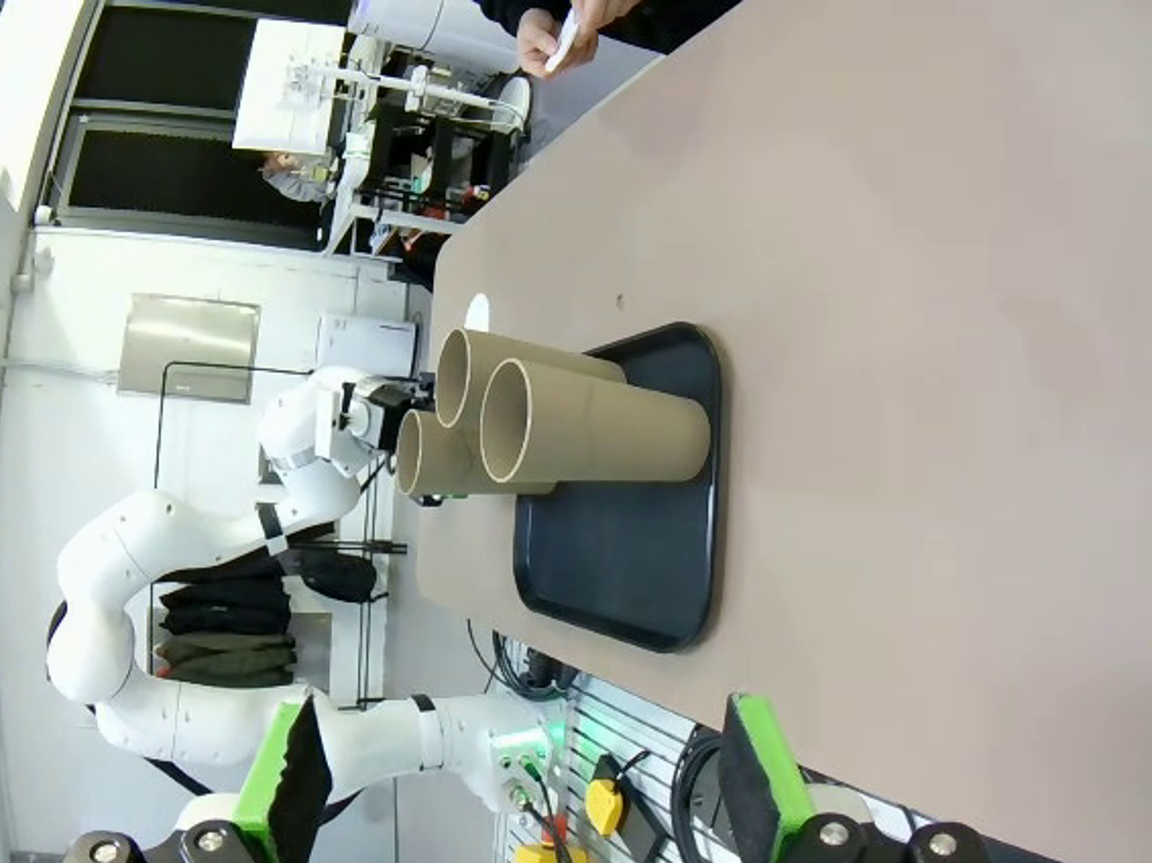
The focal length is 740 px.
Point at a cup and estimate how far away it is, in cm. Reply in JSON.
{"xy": [556, 426], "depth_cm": 47.9}
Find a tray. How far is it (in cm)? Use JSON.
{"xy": [615, 558], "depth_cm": 65.8}
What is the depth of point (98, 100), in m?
3.632
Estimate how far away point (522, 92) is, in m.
2.966
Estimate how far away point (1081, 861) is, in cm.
24.4
